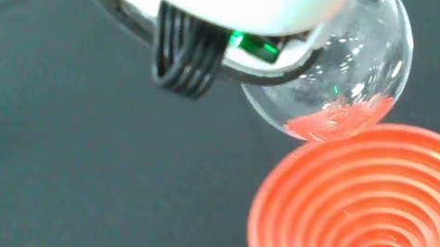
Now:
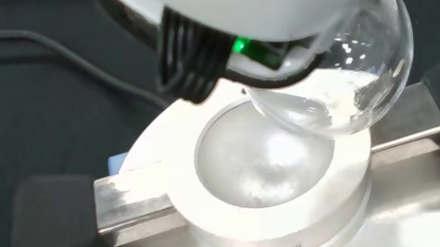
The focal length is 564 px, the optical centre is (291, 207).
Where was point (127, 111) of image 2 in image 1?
out of view
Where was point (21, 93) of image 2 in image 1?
out of view
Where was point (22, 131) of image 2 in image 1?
out of view
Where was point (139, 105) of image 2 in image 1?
out of view
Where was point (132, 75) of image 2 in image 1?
out of view
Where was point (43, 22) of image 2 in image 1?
out of view
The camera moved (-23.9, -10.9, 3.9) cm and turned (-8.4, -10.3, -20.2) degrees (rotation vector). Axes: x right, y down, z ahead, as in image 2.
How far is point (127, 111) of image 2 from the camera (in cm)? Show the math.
Match in image 1: out of view, so can't triangulate
Estimated depth ≈ 37.7 cm
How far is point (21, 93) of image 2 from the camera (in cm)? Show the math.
Match in image 1: out of view, so can't triangulate
Estimated depth ≈ 39.6 cm
